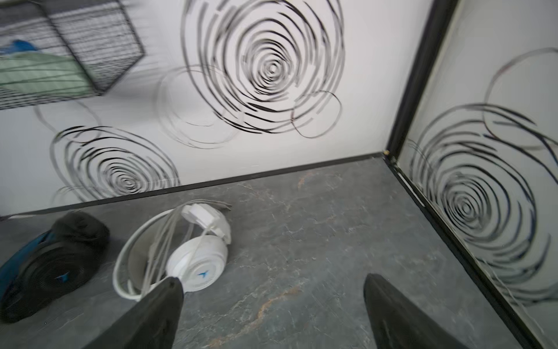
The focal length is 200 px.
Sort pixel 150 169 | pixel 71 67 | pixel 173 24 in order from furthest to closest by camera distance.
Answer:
pixel 150 169
pixel 173 24
pixel 71 67

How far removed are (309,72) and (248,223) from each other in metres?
0.335

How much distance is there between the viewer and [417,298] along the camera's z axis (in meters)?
0.301

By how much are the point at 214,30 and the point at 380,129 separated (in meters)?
0.443

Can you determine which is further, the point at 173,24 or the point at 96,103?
the point at 96,103

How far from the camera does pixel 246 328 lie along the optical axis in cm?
30.6

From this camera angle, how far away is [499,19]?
0.280 meters

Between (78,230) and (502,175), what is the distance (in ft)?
2.459

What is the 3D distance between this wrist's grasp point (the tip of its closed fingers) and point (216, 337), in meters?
0.293

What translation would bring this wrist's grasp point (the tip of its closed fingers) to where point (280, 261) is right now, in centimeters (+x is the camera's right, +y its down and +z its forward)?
(1.5, 10.6, 27.5)

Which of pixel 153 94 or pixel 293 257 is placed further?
pixel 153 94

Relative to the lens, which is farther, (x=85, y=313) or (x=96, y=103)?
(x=96, y=103)

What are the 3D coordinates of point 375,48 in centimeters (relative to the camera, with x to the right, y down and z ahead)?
(20.9, -23.6, 39.4)

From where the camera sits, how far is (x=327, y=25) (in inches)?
14.31

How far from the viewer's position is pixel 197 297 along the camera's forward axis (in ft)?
1.139

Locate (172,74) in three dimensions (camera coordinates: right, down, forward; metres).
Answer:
(-0.206, -0.192, 0.403)

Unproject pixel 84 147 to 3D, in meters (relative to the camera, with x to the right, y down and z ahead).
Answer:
(-0.480, -0.063, 0.496)

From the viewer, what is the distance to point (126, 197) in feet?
1.926

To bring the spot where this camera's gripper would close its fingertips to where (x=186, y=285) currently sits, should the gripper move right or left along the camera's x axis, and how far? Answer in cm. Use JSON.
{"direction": "left", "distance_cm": 13.5}

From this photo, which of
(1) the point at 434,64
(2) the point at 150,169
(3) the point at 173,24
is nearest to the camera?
(3) the point at 173,24

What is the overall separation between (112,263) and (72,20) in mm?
423

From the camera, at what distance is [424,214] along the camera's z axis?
393 mm

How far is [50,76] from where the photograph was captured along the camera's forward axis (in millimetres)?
225

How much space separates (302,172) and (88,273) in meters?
0.497

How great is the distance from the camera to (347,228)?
397mm

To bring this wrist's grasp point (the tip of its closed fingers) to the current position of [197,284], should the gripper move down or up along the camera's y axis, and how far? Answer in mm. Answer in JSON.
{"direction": "down", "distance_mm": 122}

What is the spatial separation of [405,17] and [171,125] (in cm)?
53.2
